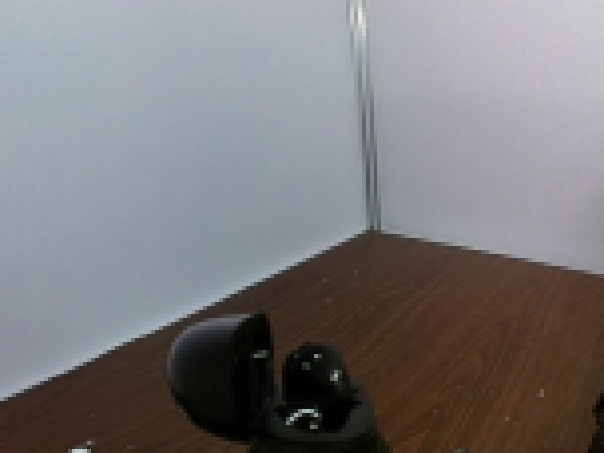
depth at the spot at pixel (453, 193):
32.1 inches
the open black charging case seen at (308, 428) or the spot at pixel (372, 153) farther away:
the spot at pixel (372, 153)
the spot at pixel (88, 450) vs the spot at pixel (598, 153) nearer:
the spot at pixel (88, 450)
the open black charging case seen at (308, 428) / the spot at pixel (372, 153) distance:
36.4 inches
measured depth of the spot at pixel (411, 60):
31.5 inches
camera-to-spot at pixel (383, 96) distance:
34.8 inches
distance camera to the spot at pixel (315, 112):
32.1 inches
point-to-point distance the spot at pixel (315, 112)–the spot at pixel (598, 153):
22.7 inches
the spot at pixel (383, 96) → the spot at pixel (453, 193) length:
11.1 inches
